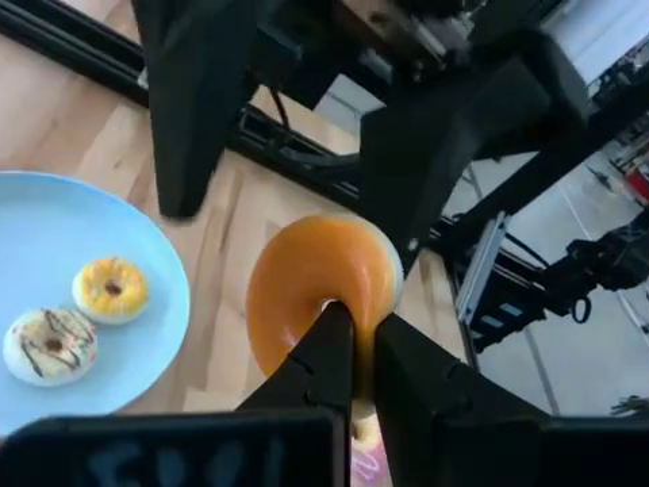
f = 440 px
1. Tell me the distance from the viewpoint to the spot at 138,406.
Along the camera's viewing axis, the spot at 138,406 is 0.28 m out.
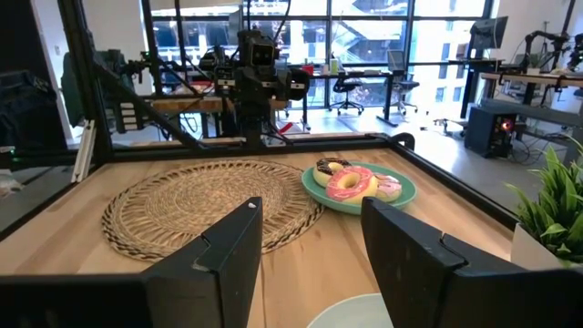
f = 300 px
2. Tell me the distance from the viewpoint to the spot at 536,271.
Along the camera's viewing axis, the spot at 536,271 is 0.04 m out.
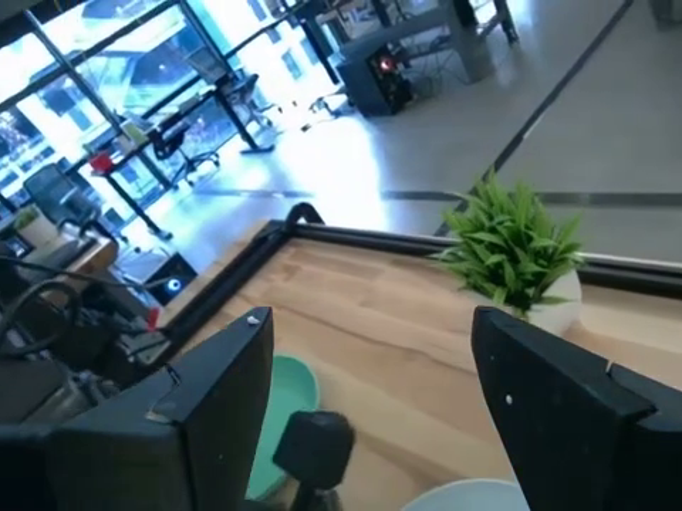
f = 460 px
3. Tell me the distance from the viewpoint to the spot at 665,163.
Along the camera's viewing axis, the spot at 665,163 is 1.67 m out.
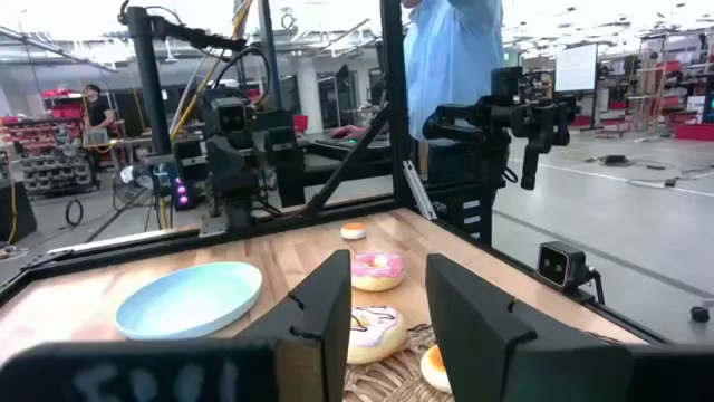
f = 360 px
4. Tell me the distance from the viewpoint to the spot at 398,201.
Along the camera's viewing axis, the spot at 398,201 is 0.83 m out.
